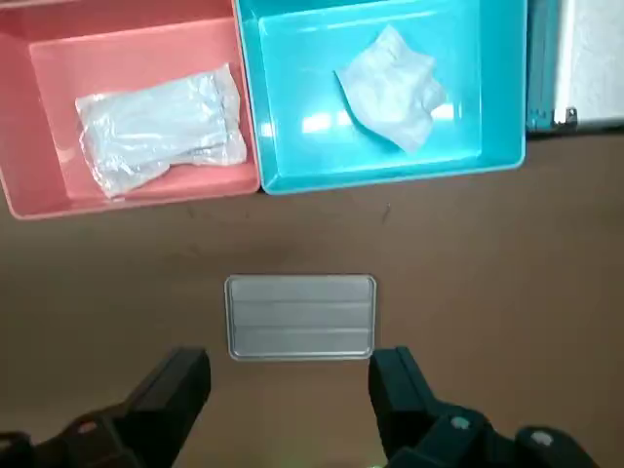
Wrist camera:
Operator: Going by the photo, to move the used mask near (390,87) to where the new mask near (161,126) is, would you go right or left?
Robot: Left
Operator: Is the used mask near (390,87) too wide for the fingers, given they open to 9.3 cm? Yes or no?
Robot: Yes
